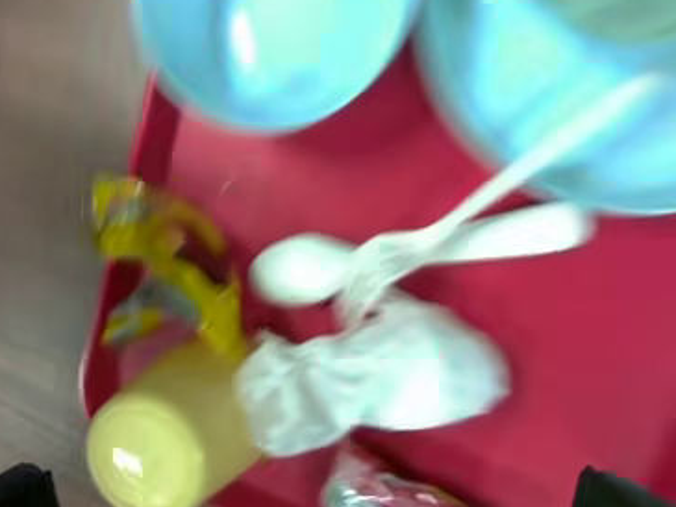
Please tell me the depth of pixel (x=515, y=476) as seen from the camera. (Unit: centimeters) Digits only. 29.4
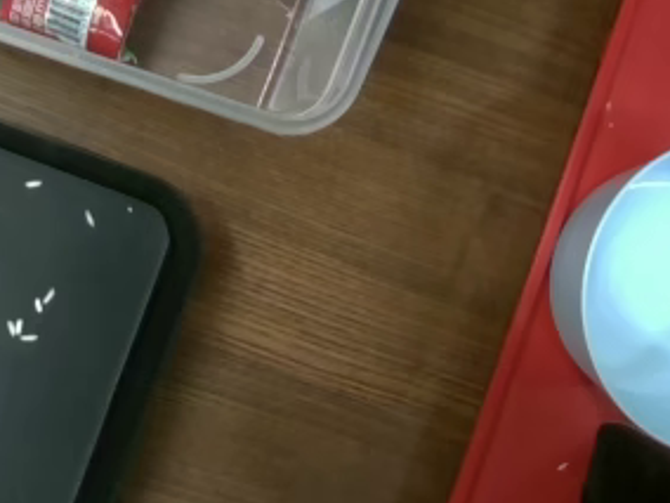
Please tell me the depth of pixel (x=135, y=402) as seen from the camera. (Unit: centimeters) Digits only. 29.6
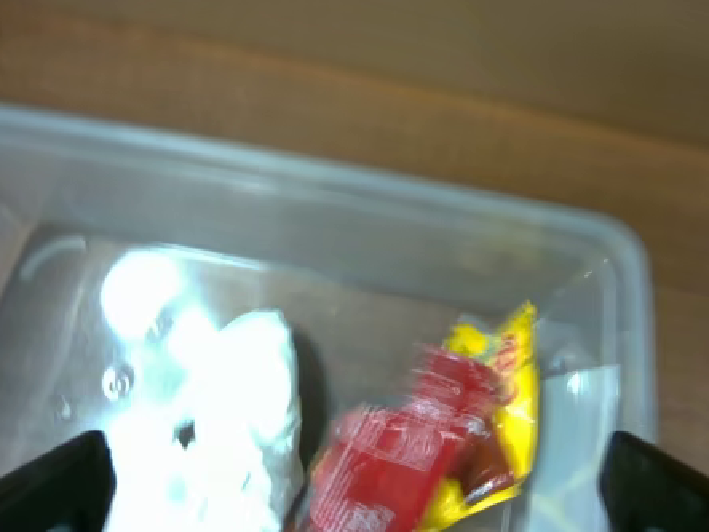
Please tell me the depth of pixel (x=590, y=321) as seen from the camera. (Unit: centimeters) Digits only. 20.1
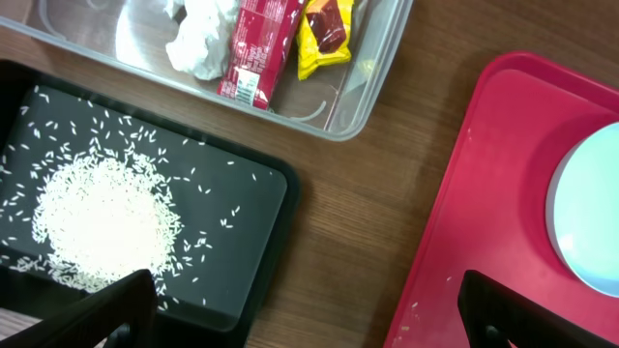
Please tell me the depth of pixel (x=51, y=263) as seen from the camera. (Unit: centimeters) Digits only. 27.9
